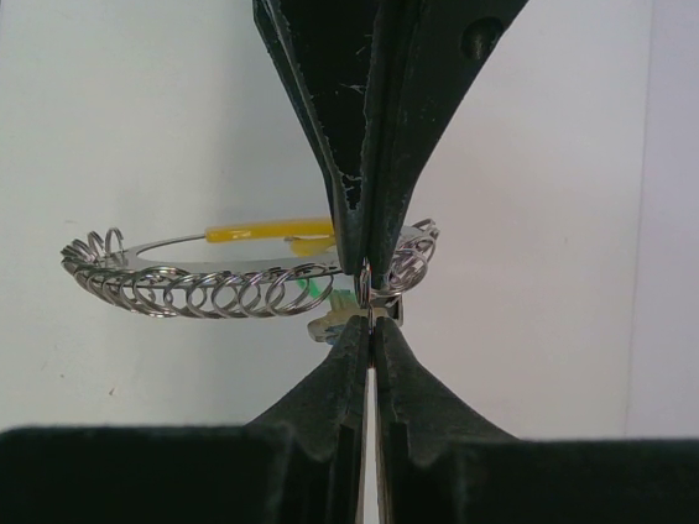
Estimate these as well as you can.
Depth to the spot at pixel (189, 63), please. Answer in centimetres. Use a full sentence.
The distance from the camera to the spot at pixel (189, 63) comes out to 32.3 centimeters.
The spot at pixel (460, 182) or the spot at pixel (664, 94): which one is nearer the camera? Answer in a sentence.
Between the spot at pixel (664, 94) and the spot at pixel (460, 182), the nearer to the camera turns out to be the spot at pixel (460, 182).
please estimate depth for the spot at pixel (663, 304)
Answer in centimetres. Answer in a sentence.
In this image, the depth of the spot at pixel (663, 304) is roughly 64.6 centimeters.
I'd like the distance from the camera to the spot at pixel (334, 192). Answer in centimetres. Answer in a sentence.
The spot at pixel (334, 192) is at a depth of 12.5 centimeters.
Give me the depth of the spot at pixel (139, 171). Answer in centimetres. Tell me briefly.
The spot at pixel (139, 171) sits 30.7 centimeters from the camera.
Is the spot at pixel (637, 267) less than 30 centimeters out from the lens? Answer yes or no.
no
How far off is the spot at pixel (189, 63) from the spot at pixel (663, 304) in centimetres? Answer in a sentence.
The direct distance between the spot at pixel (663, 304) and the spot at pixel (189, 63) works out to 61.3 centimeters.
